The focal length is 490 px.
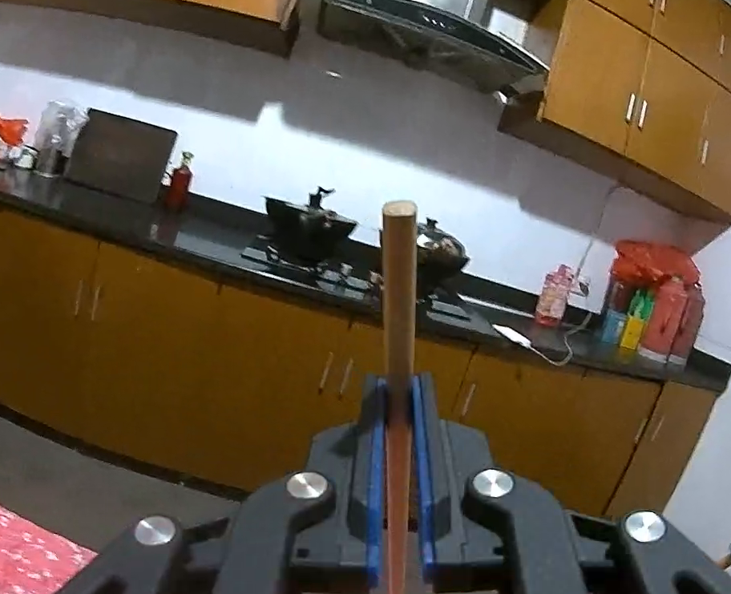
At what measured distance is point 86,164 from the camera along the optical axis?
1633 millimetres

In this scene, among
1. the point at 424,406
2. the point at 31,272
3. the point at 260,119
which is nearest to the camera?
the point at 424,406

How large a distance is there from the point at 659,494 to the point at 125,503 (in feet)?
6.55

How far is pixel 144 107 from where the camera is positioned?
1691mm

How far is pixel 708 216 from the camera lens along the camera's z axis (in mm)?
1835

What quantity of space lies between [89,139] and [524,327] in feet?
5.85

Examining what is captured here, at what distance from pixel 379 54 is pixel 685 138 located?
1.27 m

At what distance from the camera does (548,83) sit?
58.70 inches

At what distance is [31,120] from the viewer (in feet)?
5.33

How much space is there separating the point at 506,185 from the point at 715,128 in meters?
0.97

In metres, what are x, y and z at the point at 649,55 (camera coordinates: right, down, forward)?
(1.087, -0.923, 1.502)

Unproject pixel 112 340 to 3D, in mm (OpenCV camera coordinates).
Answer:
(-739, 133, 1304)

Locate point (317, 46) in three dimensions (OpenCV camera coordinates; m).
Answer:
(-0.200, -0.963, 1.725)

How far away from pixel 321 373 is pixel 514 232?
3.450 ft

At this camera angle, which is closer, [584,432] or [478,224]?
[584,432]

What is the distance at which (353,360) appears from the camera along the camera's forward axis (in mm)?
1395

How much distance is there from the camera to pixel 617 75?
1.51 m

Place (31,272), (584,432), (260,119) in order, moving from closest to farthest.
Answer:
(31,272)
(584,432)
(260,119)

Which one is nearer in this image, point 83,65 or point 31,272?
point 31,272

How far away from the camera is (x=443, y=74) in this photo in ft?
5.77

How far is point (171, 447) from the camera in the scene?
140.1cm

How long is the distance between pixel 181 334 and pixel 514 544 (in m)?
1.37

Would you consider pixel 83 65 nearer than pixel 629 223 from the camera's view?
Yes
